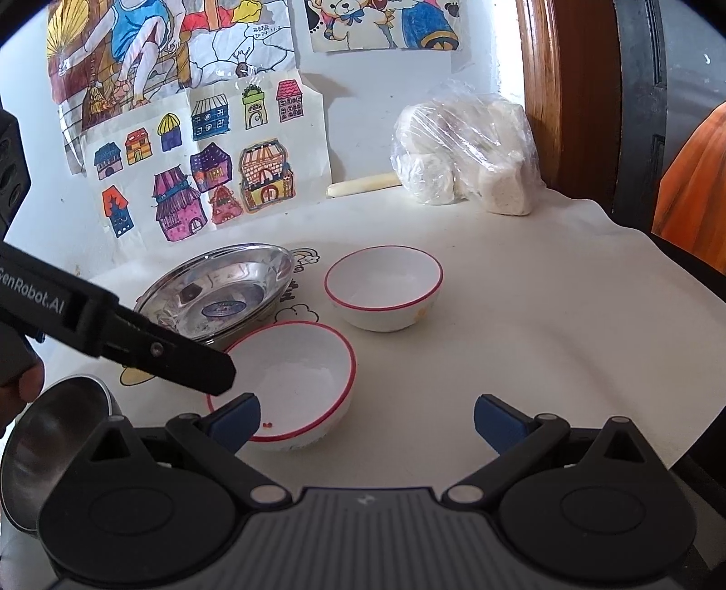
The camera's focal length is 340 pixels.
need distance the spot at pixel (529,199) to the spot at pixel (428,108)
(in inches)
7 in.

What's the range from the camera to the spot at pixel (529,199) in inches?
15 in.

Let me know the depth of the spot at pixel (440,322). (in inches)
10 in.

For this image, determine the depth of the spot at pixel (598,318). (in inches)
9 in.

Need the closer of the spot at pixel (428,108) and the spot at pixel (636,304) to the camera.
The spot at pixel (636,304).

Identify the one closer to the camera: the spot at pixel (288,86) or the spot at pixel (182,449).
The spot at pixel (182,449).

